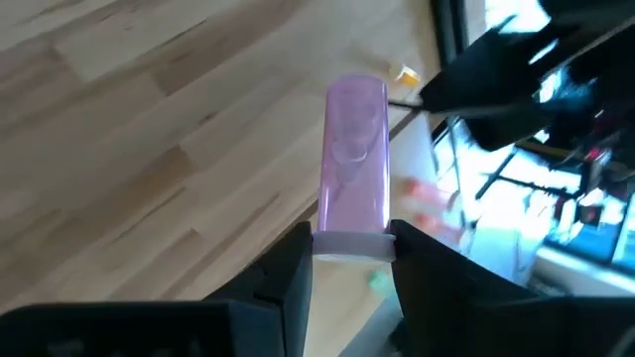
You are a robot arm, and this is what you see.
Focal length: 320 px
<question>Is the pink bottle at pixel [351, 238]'s width under 0.05 metres?
[A] No
[B] Yes</question>
<answer>B</answer>
<question>What distance separates the pink bottle at pixel [351, 238] from the camera?
[A] 0.028 metres
[B] 0.052 metres
[C] 0.094 metres
[D] 0.016 metres</question>
<answer>C</answer>
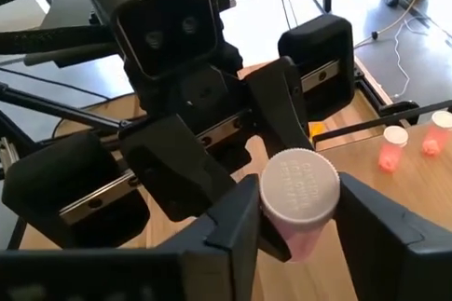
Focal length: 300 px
<question>Is the white cap at pixel [299, 183]'s width under 0.01 metres?
[A] No
[B] Yes</question>
<answer>A</answer>
<question>What distance separates the white cap at pixel [299, 183] from the camera?
[A] 0.098 metres
[B] 0.047 metres
[C] 0.023 metres
[D] 0.201 metres</question>
<answer>A</answer>
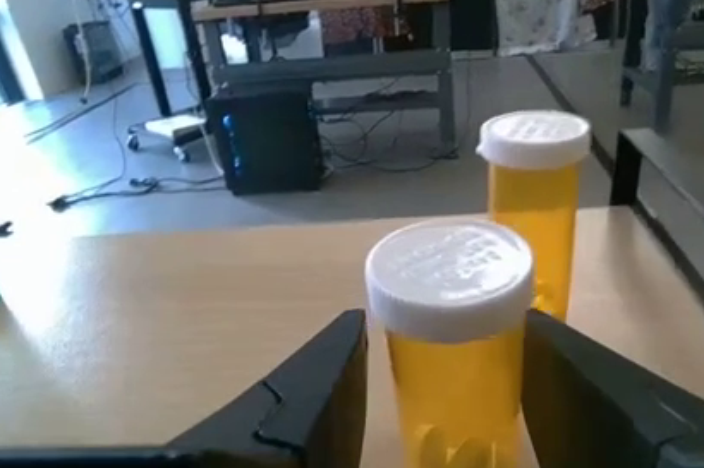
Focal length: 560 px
<question>What distance separates the white cap at pixel [449, 266] from the camera?
[A] 0.092 metres
[B] 0.024 metres
[C] 0.012 metres
[D] 0.047 metres</question>
<answer>A</answer>
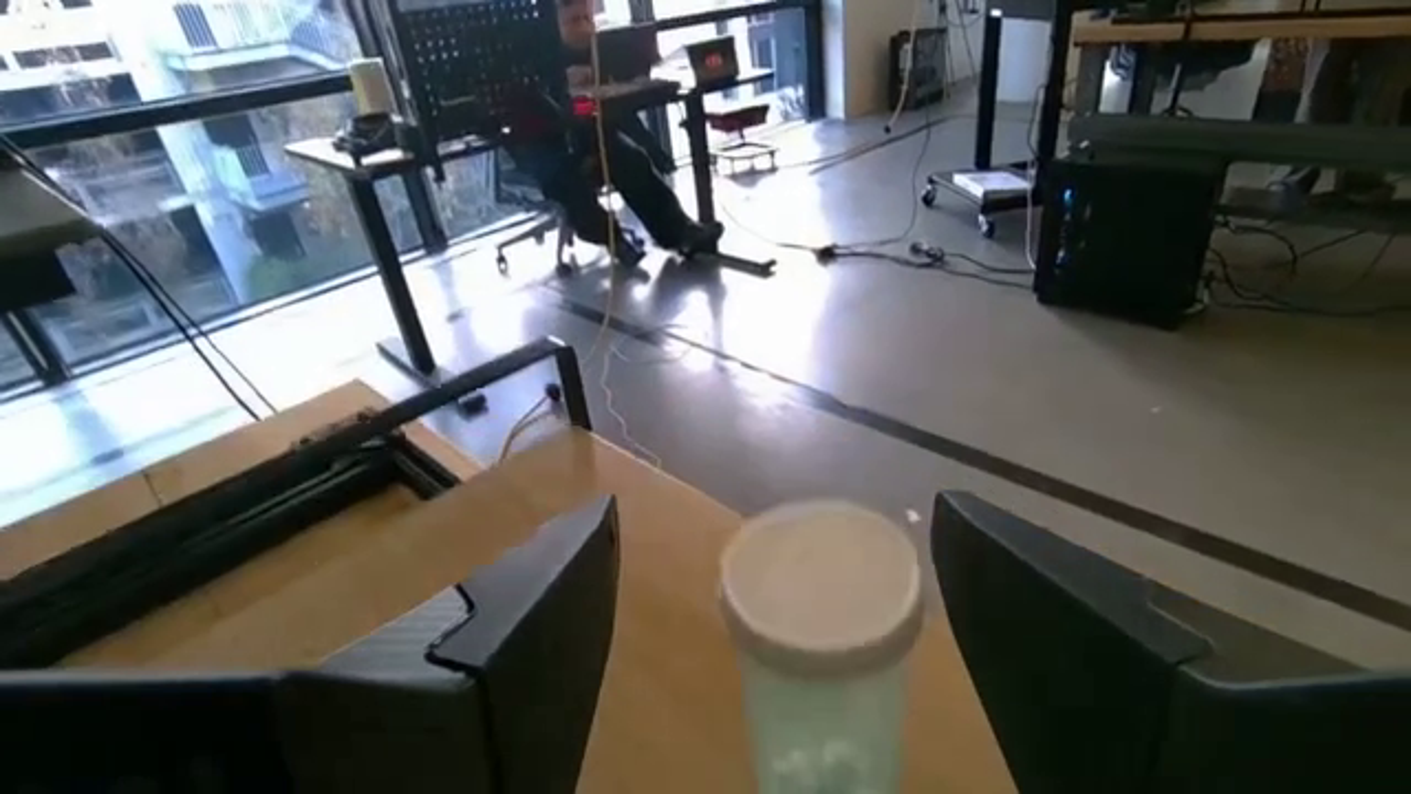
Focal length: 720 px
<question>What distance separates the white cap at pixel [821, 572] from the camera?
[A] 0.185 metres
[B] 0.368 metres
[C] 0.093 metres
[D] 0.046 metres</question>
<answer>C</answer>
